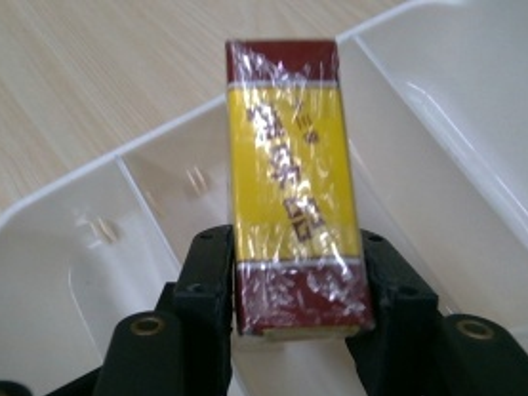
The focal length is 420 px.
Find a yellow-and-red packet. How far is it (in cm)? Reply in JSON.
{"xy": [304, 292], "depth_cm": 7.7}
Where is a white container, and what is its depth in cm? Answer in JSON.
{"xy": [496, 94], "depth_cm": 18.7}
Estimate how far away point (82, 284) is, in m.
0.20
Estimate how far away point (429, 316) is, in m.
0.07
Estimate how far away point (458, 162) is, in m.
0.20
